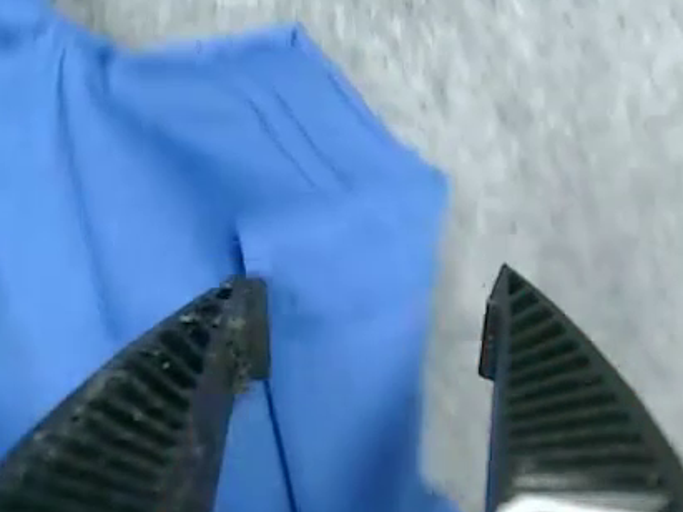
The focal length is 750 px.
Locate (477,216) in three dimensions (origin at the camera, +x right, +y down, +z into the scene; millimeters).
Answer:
(32, -9, 176)

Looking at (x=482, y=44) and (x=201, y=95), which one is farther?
(x=482, y=44)

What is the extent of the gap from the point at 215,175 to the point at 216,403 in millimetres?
50

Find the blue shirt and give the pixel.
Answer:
(44, 241)

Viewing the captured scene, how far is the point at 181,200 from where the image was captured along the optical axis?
0.475ft

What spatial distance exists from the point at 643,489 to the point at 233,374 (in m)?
0.06

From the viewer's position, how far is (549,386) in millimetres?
104

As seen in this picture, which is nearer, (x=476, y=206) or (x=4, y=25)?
(x=4, y=25)

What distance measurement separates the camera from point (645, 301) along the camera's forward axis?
0.19 metres

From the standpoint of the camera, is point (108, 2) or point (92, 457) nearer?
point (92, 457)

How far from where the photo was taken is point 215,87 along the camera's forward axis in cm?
14.4

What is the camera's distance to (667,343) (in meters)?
0.20

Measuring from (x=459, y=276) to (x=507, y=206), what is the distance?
0.02m

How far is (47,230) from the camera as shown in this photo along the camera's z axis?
0.454 ft

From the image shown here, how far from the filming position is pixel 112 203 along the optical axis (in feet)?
0.46

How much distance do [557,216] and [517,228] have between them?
0.01 m

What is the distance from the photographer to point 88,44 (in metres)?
0.14

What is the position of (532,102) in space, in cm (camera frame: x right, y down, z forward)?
(4.4, -3.5, 17.3)
